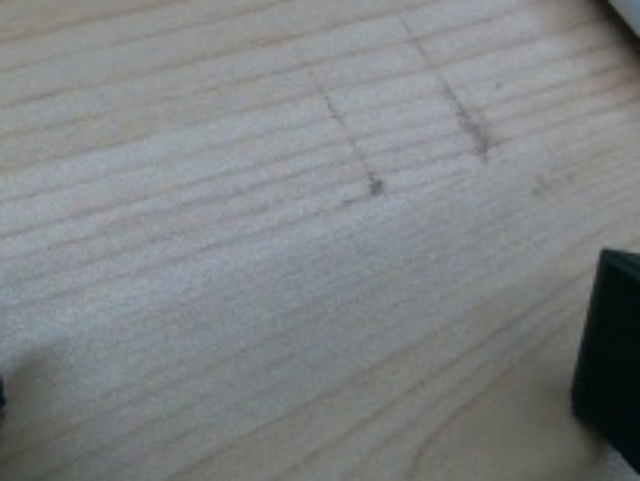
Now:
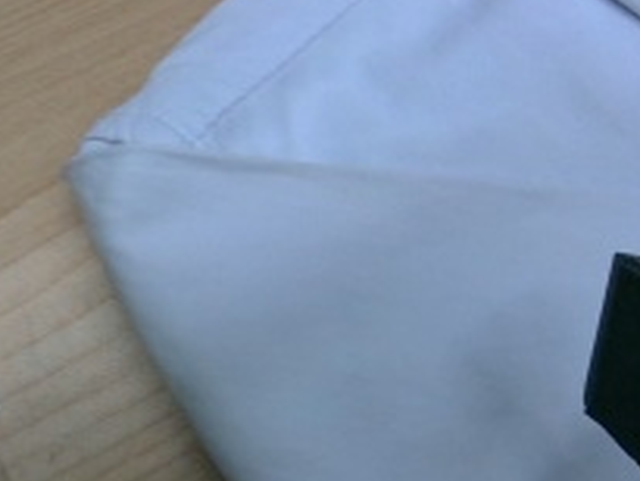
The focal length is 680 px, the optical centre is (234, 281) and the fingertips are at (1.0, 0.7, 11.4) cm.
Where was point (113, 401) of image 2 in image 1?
[556, 49]
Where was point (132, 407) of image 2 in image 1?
[576, 56]
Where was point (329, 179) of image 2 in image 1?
out of view
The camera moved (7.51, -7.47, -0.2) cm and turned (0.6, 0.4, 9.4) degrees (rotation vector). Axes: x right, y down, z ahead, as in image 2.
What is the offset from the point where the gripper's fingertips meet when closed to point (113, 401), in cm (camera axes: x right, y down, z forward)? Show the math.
Same point in image 1: (556, 49)
Lens distortion: small
Corrected for the turn = (556, 49) rotated by (-0.6, -0.4, -9.4) degrees = (508, 9)
Shift in x = 508 - 113 = 395 px
Pixels from centre = 508 - 234 = 274 px
Depth = (focal length × move right - pixels from centre × move ahead) / shift = (680 × 7.51 - 274 × (-0.2)) / 395 = (5106.8 - (-54.8)) / 395 = 5161.6 / 395 = 13.1 cm
Right of the camera = (x - centre x) × depth / focal length = (113 - 234) × 13.1 / 680 = -2.3 cm
Down from the camera = (y - centre y) × depth / focal length = (401 - 281) × 13.1 / 680 = 2.3 cm
Offset = (right, down, depth) - fingertips = (-2.3, 2.3, 13.1) - (1.0, 0.7, 11.4) = (-3.3, 1.6, 1.7) cm
Between the fingers? no
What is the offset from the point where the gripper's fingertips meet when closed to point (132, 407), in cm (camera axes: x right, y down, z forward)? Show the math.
Same point in image 1: (576, 56)
Lens distortion: small
Corrected for the turn = (576, 56) rotated by (-0.6, -0.4, -9.4) degrees = (528, 13)
Shift in x = 528 - 132 = 396 px
Pixels from centre = 528 - 234 = 294 px
Depth = (focal length × move right - pixels from centre × move ahead) / shift = (680 × 7.51 - 294 × (-0.2)) / 396 = (5106.8 - (-58.8)) / 396 = 5165.6 / 396 = 13.0 cm
Right of the camera = (x - centre x) × depth / focal length = (132 - 234) × 13.0 / 680 = -1.9 cm
Down from the camera = (y - centre y) × depth / focal length = (407 - 281) × 13.0 / 680 = 2.4 cm
Offset = (right, down, depth) - fingertips = (-1.9, 2.4, 13.0) - (1.0, 0.7, 11.4) = (-2.9, 1.7, 1.6) cm
Between the fingers? no
